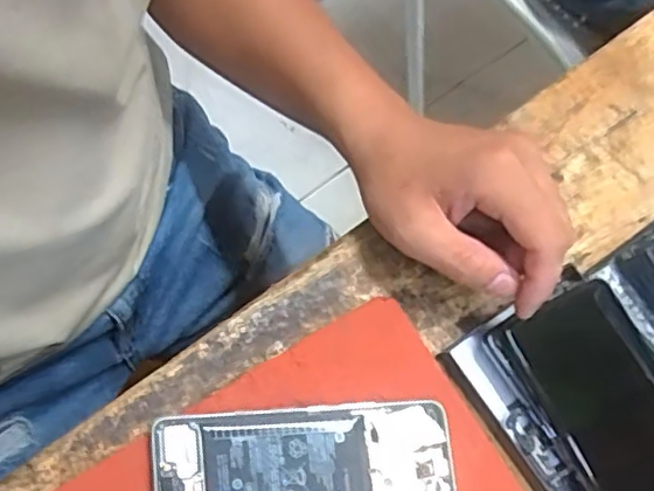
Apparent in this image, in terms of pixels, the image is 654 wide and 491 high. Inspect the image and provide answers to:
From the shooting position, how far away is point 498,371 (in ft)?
1.311

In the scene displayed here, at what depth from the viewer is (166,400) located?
13.86 inches

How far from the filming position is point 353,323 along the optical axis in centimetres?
39.5

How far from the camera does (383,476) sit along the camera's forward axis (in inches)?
14.21

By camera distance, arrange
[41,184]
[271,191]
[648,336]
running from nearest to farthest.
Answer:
1. [41,184]
2. [648,336]
3. [271,191]

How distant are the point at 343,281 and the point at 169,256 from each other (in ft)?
0.633

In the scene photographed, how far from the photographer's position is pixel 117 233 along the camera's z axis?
1.441 feet

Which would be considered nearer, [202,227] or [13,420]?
[13,420]

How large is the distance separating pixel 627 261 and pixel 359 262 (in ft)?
0.487

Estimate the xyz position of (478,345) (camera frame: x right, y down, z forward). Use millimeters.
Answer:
(82, 58, 403)

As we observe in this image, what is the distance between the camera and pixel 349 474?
1.163 feet

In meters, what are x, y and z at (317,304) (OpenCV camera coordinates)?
(-0.007, 0.035, 0.394)

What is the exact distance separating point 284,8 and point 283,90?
4.7cm

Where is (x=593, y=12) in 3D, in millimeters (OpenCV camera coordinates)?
(275, -243, 846)

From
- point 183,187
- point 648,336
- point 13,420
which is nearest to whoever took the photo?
point 648,336

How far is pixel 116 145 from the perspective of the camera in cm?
40.8

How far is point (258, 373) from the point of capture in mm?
366

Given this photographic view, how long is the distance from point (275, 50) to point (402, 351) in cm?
19.6

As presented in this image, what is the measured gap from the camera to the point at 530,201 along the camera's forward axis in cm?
35.8

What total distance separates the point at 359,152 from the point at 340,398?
138 mm

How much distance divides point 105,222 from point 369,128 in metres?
0.170

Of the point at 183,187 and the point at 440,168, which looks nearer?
the point at 440,168

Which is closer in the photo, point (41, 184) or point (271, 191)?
point (41, 184)
